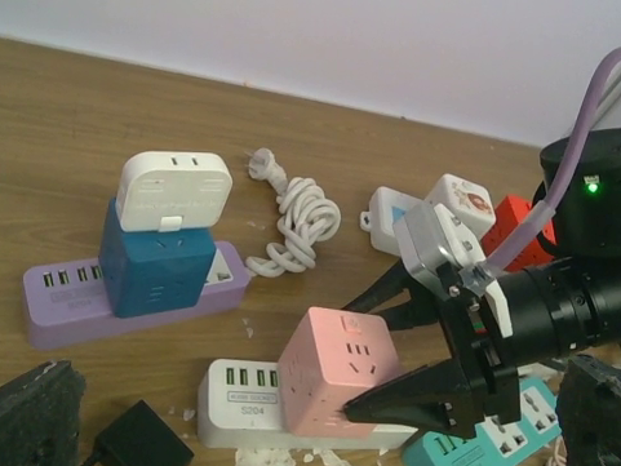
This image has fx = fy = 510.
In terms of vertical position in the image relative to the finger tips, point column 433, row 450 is further down.
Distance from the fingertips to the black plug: 9.7in.
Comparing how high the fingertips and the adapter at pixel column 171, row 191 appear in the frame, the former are lower.
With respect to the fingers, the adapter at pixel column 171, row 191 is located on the left.
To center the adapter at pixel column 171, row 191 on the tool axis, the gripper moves 3.4in to the left and 1.9in down.
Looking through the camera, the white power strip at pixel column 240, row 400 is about 13.1in away.
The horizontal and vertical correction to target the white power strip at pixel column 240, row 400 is 1.9in to the left and 7.3in down.
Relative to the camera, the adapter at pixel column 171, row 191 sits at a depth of 11.9in.
